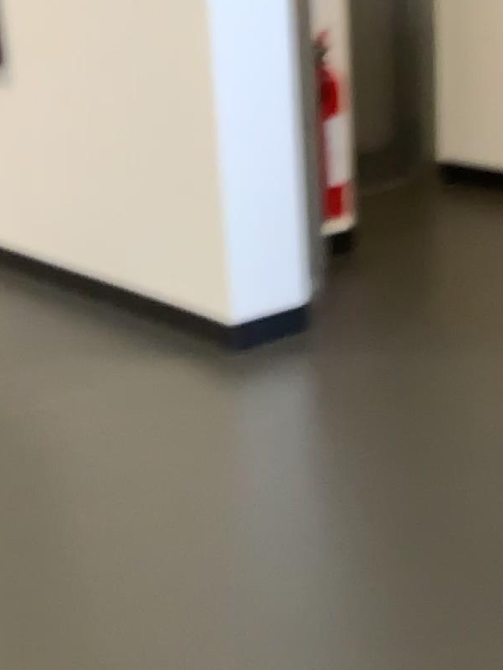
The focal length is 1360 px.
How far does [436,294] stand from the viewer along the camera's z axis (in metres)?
4.75

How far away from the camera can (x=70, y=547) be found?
305cm

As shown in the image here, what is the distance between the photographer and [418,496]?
10.5 feet

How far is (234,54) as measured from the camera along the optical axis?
4.02 metres

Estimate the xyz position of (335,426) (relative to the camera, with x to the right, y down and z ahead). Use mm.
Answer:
(225, 247, 3642)

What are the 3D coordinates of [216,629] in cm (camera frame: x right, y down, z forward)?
(-7, 58, 267)

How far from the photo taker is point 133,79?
167 inches

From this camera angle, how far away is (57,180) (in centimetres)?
480

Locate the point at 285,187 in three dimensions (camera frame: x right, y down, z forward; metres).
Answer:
(0.11, -0.47, 4.39)

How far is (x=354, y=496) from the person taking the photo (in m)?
3.23

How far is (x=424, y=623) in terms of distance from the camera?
2655mm

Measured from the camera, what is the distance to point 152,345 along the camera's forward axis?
435 cm
